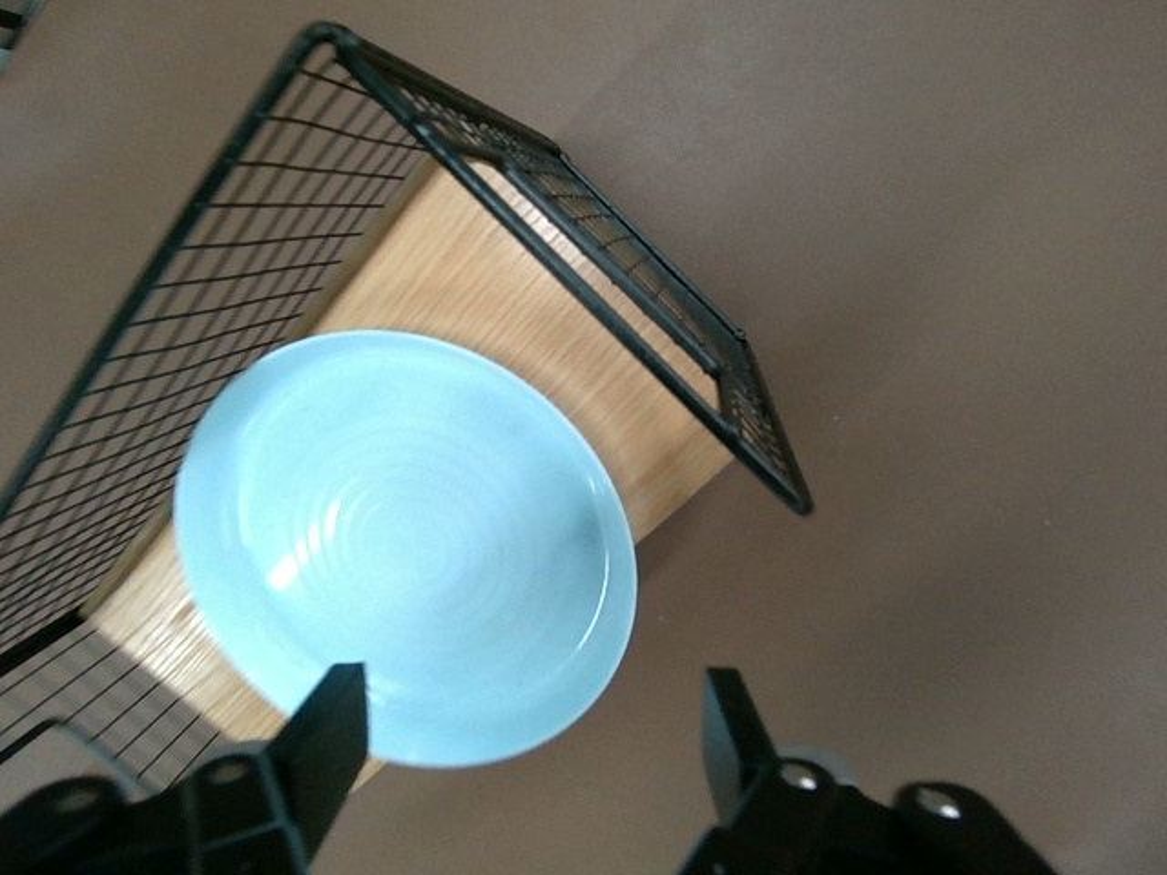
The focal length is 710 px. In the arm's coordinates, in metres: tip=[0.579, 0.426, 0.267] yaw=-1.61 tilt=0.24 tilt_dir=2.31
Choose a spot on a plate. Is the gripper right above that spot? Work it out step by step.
Plate: at (391, 509)
Where the gripper would land: (602, 527)
Error right in the picture ≈ -0.082 m
Error up in the picture ≈ 0.002 m
Picture right, in the arm's axes = (cos(yaw), sin(yaw)) = (cos(-1.61), sin(-1.61)) = (-0.039, -0.999)
Picture up, in the arm's axes = (-sin(yaw), cos(yaw)) = (0.999, -0.039)
Move = error right × picture right + error up × picture up = -0.082 × (-0.039, -0.999) + 0.002 × (0.999, -0.039) = (0.005, 0.082) m
Target = tip + move = (0.579, 0.426) + (0.005, 0.082) = (0.584, 0.508) m
Distance to move = √(0.005² + 0.082²) = 0.082 m
Lined up (within 0.02 m)? 0.082 ≥ 0.02, so no
